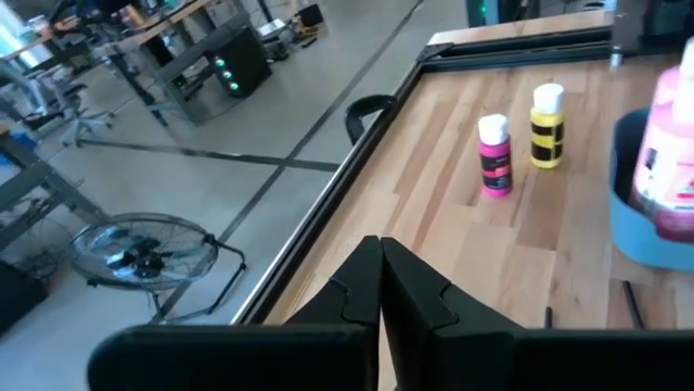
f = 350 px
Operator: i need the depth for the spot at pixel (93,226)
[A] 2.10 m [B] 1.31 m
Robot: B
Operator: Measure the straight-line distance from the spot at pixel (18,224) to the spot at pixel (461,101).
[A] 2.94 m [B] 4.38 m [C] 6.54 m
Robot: A
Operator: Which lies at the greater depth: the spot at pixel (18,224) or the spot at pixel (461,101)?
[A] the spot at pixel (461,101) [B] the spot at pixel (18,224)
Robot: B
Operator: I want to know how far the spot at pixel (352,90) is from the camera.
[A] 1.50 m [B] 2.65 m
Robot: B
